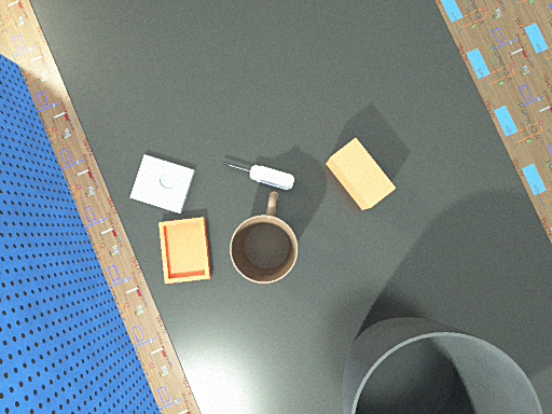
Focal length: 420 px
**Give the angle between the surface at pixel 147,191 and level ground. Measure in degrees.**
0

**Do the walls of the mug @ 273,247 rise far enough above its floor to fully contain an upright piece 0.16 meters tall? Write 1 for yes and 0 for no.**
0

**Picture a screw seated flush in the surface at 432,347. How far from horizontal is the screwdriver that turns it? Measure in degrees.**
90

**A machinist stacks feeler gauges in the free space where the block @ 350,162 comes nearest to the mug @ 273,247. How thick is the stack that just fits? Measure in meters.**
0.08

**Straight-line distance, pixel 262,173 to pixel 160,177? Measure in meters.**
0.14

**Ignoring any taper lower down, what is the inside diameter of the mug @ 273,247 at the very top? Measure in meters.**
0.07

